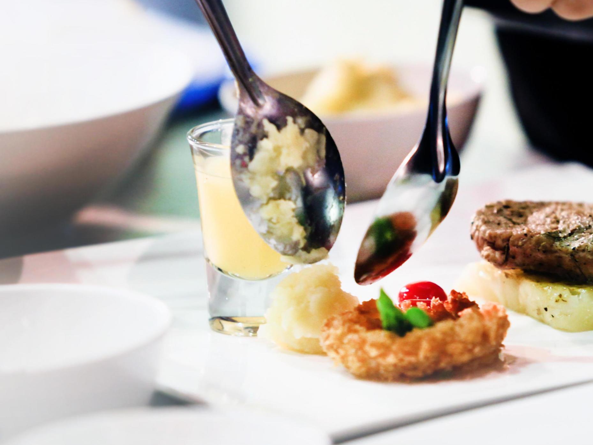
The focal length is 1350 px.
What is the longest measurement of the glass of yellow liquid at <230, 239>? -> 3.3 inches.
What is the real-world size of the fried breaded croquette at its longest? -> 2.5 inches.
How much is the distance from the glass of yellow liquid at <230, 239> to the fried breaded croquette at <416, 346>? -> 3.7 inches.
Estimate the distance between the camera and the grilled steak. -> 20.4 inches.
